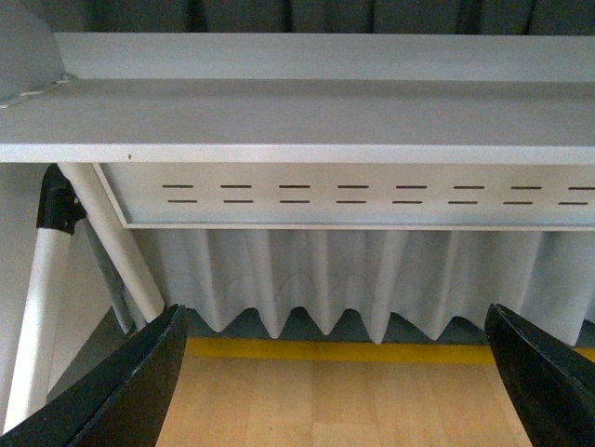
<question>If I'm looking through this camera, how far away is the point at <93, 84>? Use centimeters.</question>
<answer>51.7</answer>
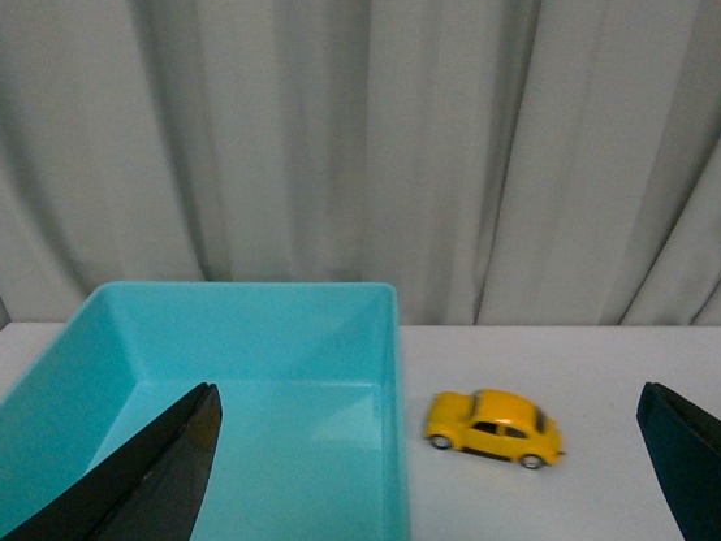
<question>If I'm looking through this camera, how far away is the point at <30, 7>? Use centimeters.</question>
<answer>39.5</answer>
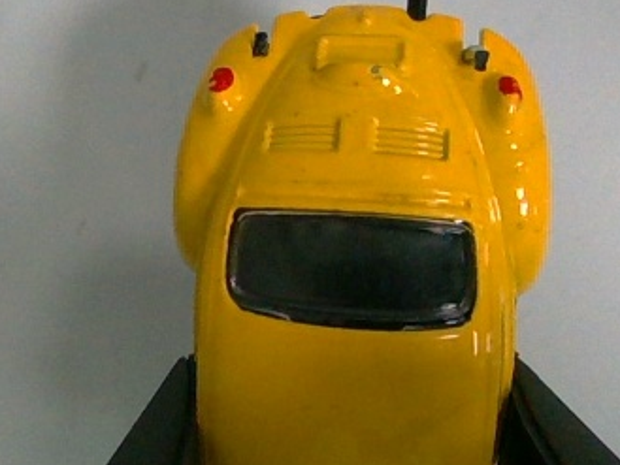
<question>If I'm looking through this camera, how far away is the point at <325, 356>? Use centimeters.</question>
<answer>8.0</answer>
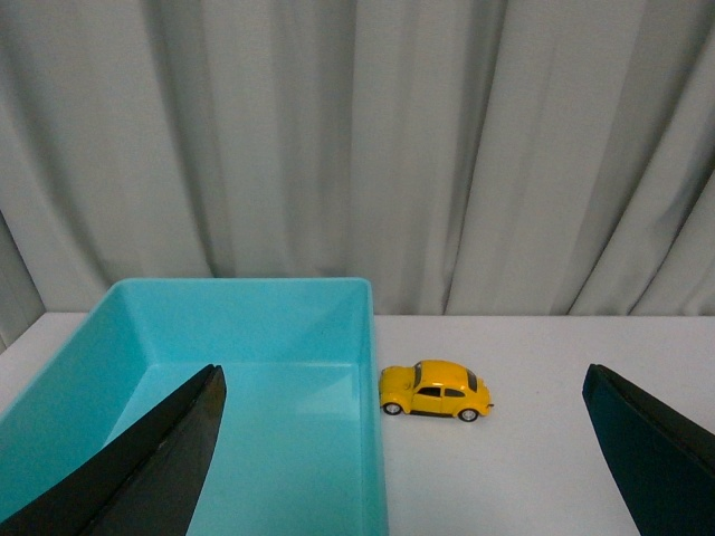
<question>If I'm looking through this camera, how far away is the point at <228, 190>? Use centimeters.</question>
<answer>45.0</answer>
